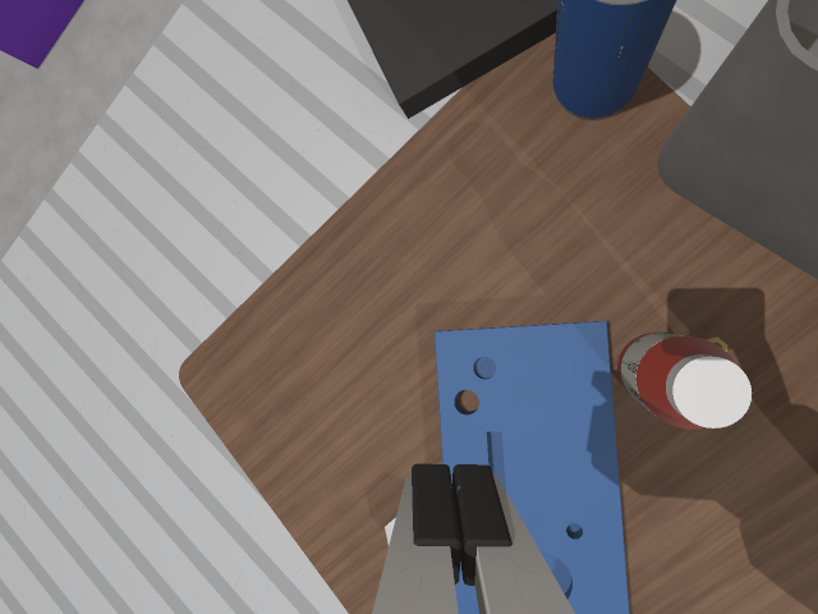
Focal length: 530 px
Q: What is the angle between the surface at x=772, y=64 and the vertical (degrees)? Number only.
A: 0
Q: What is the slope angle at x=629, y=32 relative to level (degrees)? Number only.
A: 90
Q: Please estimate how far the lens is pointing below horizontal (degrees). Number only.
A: 76
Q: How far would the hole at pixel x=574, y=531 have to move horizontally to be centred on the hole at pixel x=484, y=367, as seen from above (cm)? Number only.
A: 11.2
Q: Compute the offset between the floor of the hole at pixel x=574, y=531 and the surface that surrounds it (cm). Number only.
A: 1.2
